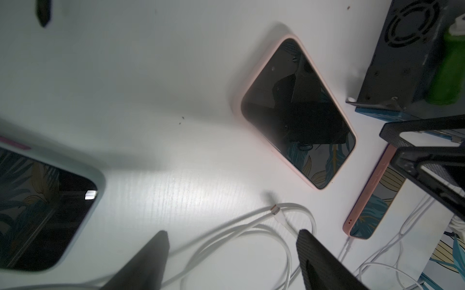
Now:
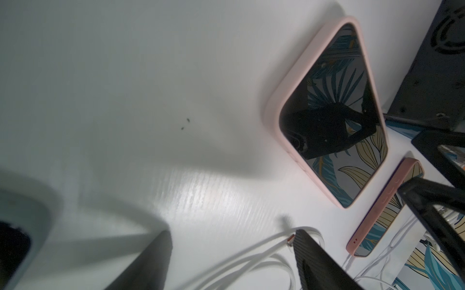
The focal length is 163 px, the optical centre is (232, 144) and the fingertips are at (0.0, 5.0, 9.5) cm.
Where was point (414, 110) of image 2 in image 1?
[376, 96]
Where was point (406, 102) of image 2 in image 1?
[370, 91]
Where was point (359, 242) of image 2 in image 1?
[353, 222]
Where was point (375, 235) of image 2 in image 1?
[372, 216]
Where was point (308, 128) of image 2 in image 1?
[271, 114]
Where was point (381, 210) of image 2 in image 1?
[371, 191]
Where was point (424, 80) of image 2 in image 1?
[381, 71]
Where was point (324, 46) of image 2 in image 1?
[270, 56]
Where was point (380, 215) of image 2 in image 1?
[371, 195]
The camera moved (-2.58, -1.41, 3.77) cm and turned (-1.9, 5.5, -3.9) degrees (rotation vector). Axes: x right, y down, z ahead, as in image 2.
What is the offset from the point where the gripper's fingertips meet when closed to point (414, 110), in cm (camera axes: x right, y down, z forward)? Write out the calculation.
In image 1: (376, 96)
Lens distortion: small
With the camera's turn undone = (376, 96) rotated by (1.9, -5.5, 3.9) degrees = (354, 103)
Shift in x = 354 - 414 = -60 px
Pixels from centre = 354 - 232 = 122 px
Depth = (focal length * move right - pixels from centre * move ahead) / shift = (163 * (-2.58) - 122 * 3.77) / (-60) = (-420.54 - 459.94) / (-60) = -880.48 / (-60) = 14.7 cm
Right of the camera ~ 16.5 cm
Down from the camera ~ -2.9 cm
Offset = (right, down, depth) - fingertips = (16.5, -2.9, 14.7) - (0.0, 5.0, 9.5) = (16.5, -7.9, 5.2) cm
Is that point where the fingertips would close? no
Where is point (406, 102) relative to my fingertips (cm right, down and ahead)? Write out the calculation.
In image 1: (370, 91)
Lens distortion: small
With the camera's turn undone = (370, 91) rotated by (1.9, -5.5, 3.9) degrees = (349, 98)
Shift in x = 349 - 406 = -57 px
Pixels from centre = 349 - 232 = 117 px
Depth = (focal length * move right - pixels from centre * move ahead) / shift = (163 * (-2.58) - 117 * 3.77) / (-57) = (-420.54 - 441.09) / (-57) = -861.63 / (-57) = 15.1 cm
Right of the camera ~ 16.2 cm
Down from the camera ~ -3.6 cm
Offset = (right, down, depth) - fingertips = (16.2, -3.6, 15.1) - (0.0, 5.0, 9.5) = (16.2, -8.6, 5.6) cm
Is that point where the fingertips would close? no
